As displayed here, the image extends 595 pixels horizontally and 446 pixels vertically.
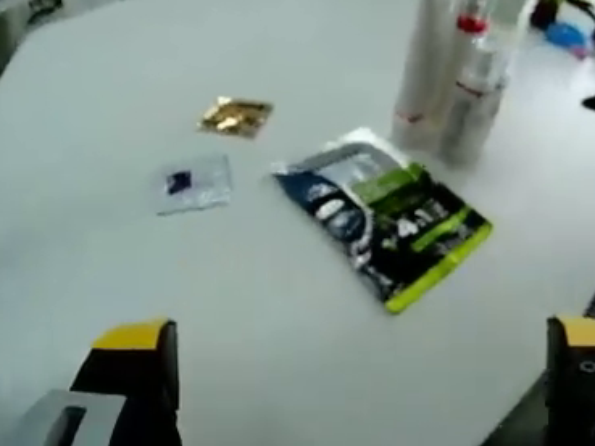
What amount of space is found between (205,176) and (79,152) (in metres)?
0.160

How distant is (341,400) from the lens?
0.173m

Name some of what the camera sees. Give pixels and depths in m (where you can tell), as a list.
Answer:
- tube (423, 47): 0.233 m
- gold packet (236, 115): 0.342 m
- small clear packet (194, 185)
- clear bottle (478, 79)

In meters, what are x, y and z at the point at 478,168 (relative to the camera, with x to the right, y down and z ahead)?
(0.174, -0.050, 0.296)

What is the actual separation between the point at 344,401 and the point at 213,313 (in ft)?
0.310

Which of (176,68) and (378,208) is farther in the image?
(176,68)

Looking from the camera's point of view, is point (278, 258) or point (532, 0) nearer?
point (278, 258)

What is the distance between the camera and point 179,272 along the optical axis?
0.226m

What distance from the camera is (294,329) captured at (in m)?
0.202

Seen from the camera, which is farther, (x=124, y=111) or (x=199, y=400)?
(x=124, y=111)

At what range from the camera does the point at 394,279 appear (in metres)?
0.220

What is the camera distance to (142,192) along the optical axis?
0.891 ft

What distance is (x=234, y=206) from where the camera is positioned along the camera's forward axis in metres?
0.264

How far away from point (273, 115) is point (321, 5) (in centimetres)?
46.5

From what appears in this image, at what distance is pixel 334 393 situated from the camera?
0.176 meters

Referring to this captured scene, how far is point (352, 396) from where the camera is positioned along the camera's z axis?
0.572ft

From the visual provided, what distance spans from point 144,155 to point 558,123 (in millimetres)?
519

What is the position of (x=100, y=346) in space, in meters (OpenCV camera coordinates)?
(-0.063, 0.040, 0.090)
